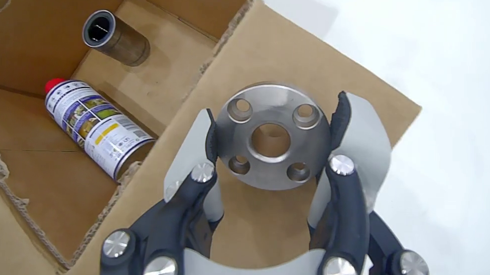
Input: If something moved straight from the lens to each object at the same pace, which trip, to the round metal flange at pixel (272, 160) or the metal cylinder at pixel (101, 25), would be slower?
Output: the metal cylinder
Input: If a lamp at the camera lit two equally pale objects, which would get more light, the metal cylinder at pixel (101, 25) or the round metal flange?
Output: the round metal flange
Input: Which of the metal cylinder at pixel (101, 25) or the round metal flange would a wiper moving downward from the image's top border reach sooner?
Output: the metal cylinder
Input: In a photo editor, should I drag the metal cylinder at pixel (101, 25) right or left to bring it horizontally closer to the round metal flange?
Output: right
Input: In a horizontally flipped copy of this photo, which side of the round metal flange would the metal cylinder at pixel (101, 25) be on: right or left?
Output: right
